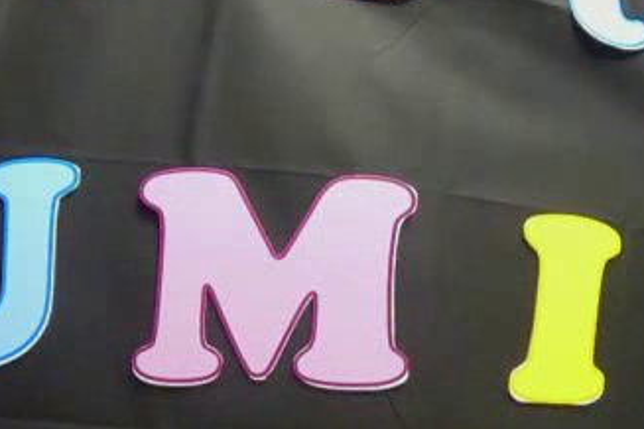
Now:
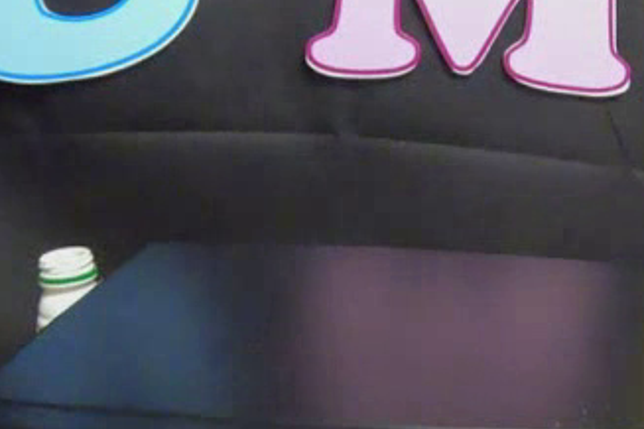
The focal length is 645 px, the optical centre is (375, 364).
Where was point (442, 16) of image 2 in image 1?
[239, 329]
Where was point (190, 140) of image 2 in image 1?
[45, 427]
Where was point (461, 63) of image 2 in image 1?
[256, 371]
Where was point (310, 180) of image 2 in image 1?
out of view
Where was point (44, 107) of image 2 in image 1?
out of view
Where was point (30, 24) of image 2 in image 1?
out of view
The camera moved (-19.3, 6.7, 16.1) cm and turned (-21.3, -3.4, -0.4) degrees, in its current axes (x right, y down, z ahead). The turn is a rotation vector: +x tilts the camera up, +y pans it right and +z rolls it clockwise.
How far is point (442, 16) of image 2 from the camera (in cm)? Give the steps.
Match in image 1: (239, 329)
Lens distortion: too large to triangulate
Estimated depth ≈ 58.2 cm
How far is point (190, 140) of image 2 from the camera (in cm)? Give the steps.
Match in image 1: (45, 427)
Lens distortion: too large to triangulate
Estimated depth ≈ 60.7 cm
